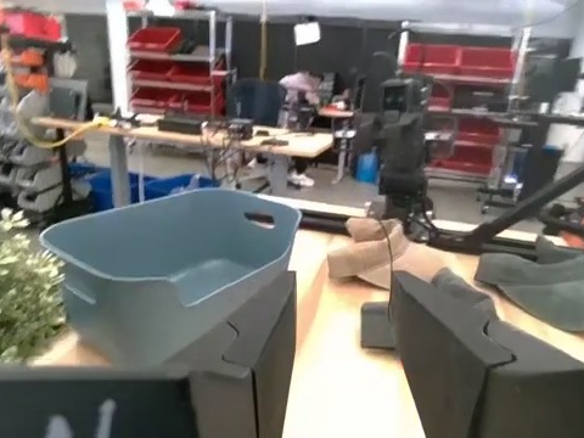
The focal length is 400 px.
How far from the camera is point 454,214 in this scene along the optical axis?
3.45 m

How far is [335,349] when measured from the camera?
44.5 cm

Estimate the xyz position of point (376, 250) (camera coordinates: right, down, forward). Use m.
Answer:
(0.127, 0.047, 0.586)

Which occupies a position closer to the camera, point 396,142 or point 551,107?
point 396,142

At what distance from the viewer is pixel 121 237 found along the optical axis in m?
0.51

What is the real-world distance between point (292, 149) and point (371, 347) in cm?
201.3

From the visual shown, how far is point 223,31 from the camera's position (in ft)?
15.92

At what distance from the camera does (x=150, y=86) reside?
200.39 inches

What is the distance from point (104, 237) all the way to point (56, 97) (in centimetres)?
313.2

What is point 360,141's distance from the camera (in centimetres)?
56.4

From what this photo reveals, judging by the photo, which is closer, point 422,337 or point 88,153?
point 422,337

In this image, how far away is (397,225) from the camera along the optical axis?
0.64 m

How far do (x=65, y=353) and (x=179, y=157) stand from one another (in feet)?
13.28

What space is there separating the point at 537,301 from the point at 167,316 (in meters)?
0.49

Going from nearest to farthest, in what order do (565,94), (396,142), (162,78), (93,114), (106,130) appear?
(396,142)
(106,130)
(93,114)
(565,94)
(162,78)

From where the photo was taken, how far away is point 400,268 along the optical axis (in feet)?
1.94

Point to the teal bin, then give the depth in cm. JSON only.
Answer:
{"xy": [180, 263], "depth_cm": 59.8}

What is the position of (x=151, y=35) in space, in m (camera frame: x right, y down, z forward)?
(-1.721, -2.250, 4.919)
